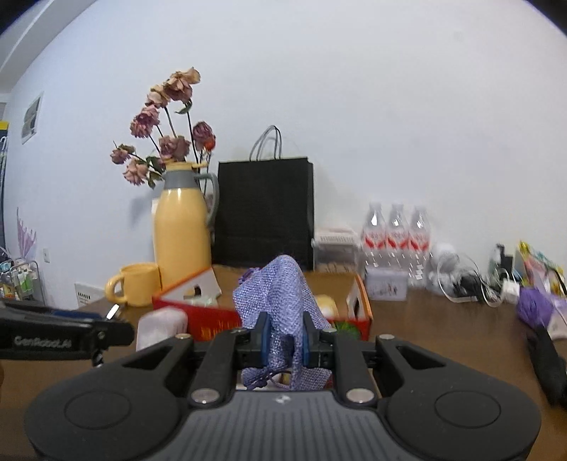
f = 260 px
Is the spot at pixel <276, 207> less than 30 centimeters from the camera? No
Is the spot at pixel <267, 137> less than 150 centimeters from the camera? Yes
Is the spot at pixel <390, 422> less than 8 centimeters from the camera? Yes
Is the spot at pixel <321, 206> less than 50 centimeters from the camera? No
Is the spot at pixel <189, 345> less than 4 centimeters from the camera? No
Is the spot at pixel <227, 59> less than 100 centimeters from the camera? Yes
